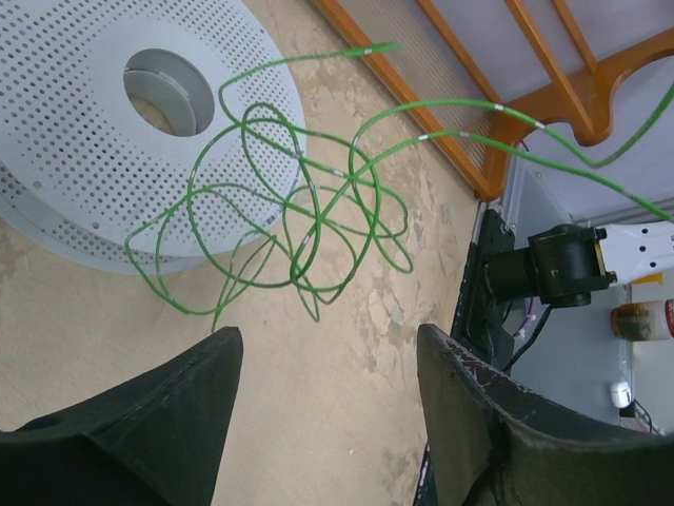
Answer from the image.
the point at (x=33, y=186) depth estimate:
213 mm
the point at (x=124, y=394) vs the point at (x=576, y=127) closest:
the point at (x=124, y=394)
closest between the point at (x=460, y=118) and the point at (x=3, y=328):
the point at (x=3, y=328)
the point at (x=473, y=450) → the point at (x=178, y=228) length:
213 mm
